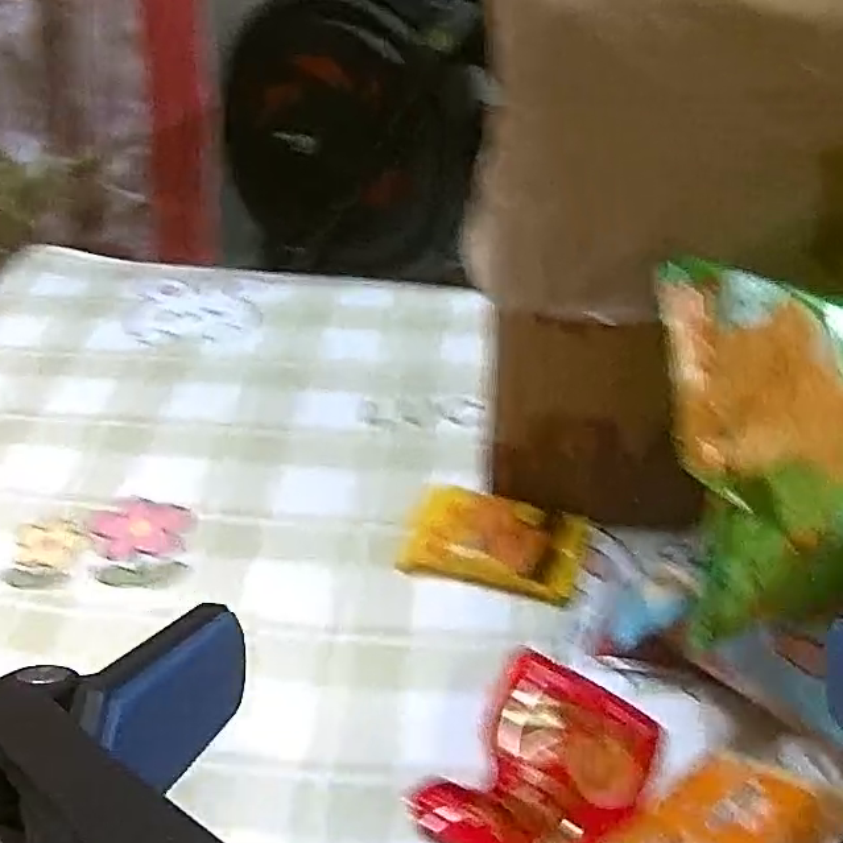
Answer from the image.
(1) Gust hitting the red packet near (570, 752) on its centre-facing side: would it move right or left in the photo?
Solution: right
(2) Moving the red packet near (570, 752) the least distance sideways to touch a side border, which border, right or left, would it touch?
Solution: right
(3) If the robot shifts sideways to the camera's left, does it go away from or toward the taped cardboard box near (732, 98)?
Solution: away from
(4) After mirroring the image horizontally, which of the two has the smaller x coordinate, the orange packet near (739, 823) or the yellow packet near (475, 538)?
Solution: the orange packet
